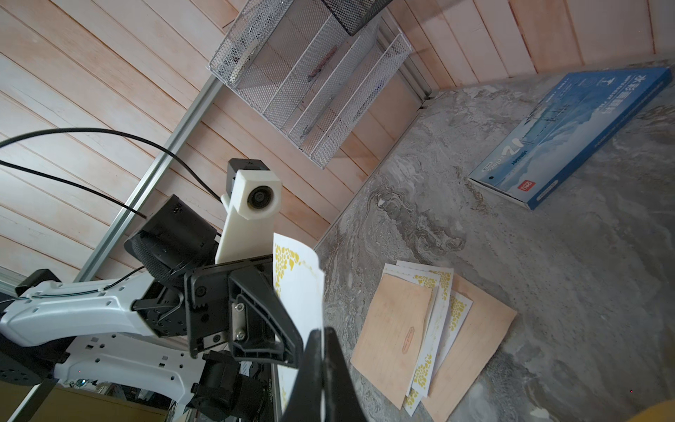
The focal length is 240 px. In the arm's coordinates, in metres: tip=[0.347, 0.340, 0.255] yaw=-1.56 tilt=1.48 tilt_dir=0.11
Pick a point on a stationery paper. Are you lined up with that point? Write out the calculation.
Stationery paper: at (385, 353)
Where the gripper would land, going straight down: below the image
Gap right in the image ≈ -0.128 m
Gap up in the image ≈ 0.120 m
Image right, in the arm's axes = (cos(yaw), sin(yaw)) = (cos(-1.56), sin(-1.56)) = (0.011, -1.000)
Image up, in the arm's axes = (-sin(yaw), cos(yaw)) = (1.000, 0.011)
Move = gap right × image right + gap up × image up = -0.128 × (0.011, -1.000) + 0.120 × (1.000, 0.011) = (0.119, 0.129) m
Goal = tip + move = (0.347, 0.340) + (0.119, 0.129) = (0.466, 0.469) m
Length of the move = √(0.119² + 0.129²) = 0.176 m
Lined up (within 0.02 m)? 0.176 ≥ 0.02, so no
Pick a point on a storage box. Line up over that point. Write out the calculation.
Storage box: at (580, 115)
Where the gripper would land, going straight down: below the image
Gap right in the image ≈ 0.231 m
Gap up in the image ≈ 0.256 m
Image right, in the arm's axes = (cos(yaw), sin(yaw)) = (cos(-1.56), sin(-1.56)) = (0.011, -1.000)
Image up, in the arm's axes = (-sin(yaw), cos(yaw)) = (1.000, 0.011)
Move = gap right × image right + gap up × image up = 0.231 × (0.011, -1.000) + 0.256 × (1.000, 0.011) = (0.259, -0.228) m
Goal = tip + move = (0.347, 0.340) + (0.259, -0.228) = (0.606, 0.112) m
Length of the move = √(0.259² + (-0.228)²) = 0.345 m
Lined up to begin with (within 0.02 m)? 0.345 ≥ 0.02, so no
